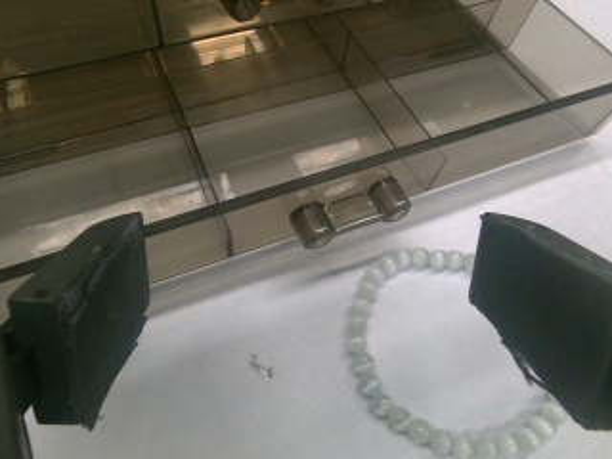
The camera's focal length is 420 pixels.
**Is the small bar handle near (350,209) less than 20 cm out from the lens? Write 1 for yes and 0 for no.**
1

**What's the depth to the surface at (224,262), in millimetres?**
128 mm

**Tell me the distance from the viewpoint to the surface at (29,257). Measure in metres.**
0.121 m

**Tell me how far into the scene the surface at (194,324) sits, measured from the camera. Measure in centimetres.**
11.8 cm

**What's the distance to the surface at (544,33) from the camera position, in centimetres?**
17.1 cm

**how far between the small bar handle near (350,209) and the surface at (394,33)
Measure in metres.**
0.102 m

